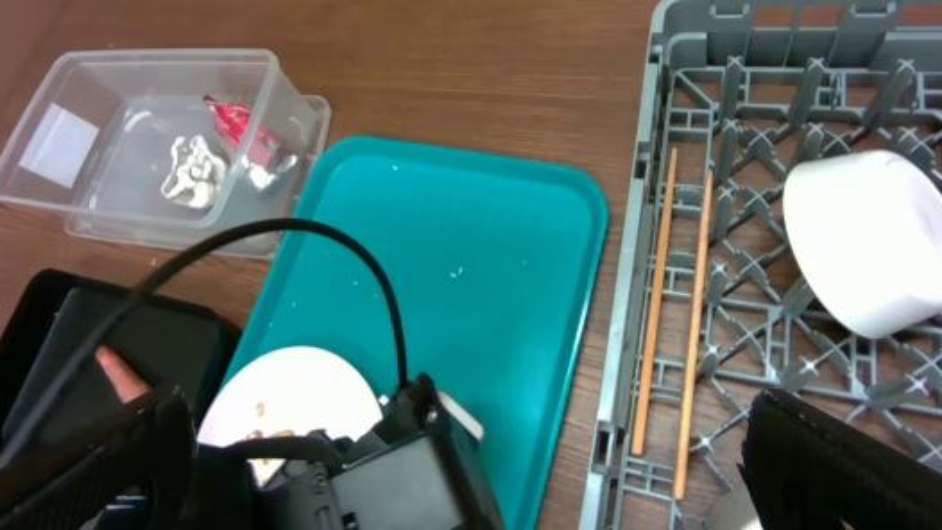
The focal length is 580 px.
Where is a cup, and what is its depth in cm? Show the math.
Position in the image: (873, 226)
Endpoints: (838, 156), (913, 323)
Span in pixels = √((913 − 838)² + (323 − 156)²) = 183 px
Physical span ≈ 10.4 cm
Distance = focal length × physical span / span in pixels = 580 × 10.4 / 183 = 33.0 cm
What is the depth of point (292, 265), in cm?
57.1
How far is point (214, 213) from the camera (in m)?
0.50
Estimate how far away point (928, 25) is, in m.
0.42
